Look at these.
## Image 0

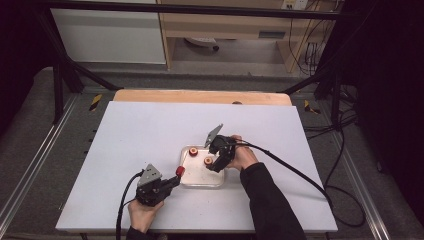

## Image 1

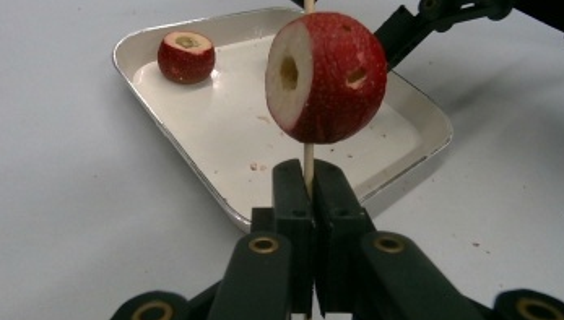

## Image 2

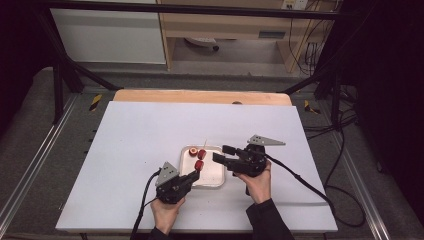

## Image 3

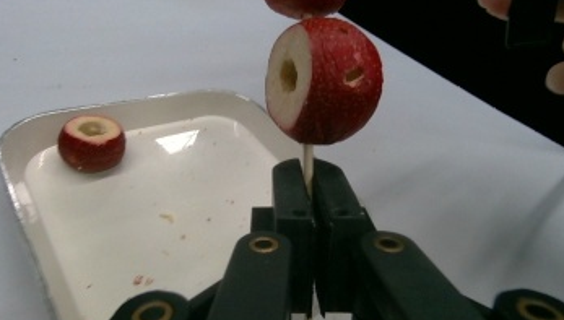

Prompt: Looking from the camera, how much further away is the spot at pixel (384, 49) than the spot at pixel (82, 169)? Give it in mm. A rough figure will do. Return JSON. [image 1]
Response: {"value_mm": 29}

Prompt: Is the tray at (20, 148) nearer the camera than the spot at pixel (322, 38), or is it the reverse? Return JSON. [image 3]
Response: {"value": "spot at pixel (322, 38)"}

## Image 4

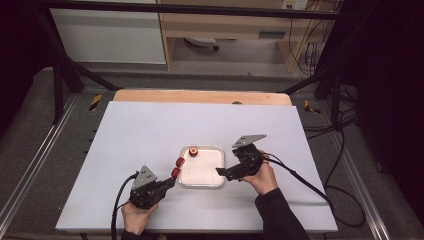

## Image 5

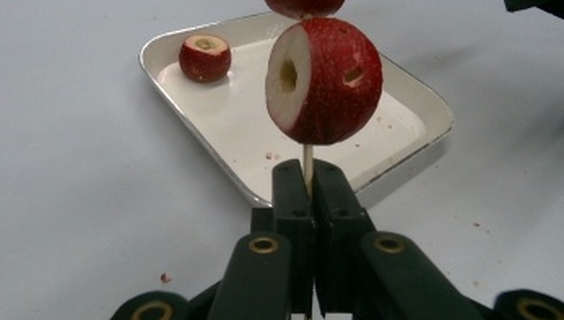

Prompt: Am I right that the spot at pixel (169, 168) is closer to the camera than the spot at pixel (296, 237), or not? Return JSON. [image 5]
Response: {"value": false}

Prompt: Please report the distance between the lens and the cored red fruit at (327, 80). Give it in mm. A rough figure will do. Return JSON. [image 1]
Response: {"value_mm": 72}

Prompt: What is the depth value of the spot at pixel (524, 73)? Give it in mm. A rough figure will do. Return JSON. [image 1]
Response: {"value_mm": 321}

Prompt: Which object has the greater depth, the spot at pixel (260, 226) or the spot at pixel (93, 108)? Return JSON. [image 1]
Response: {"value": "spot at pixel (93, 108)"}

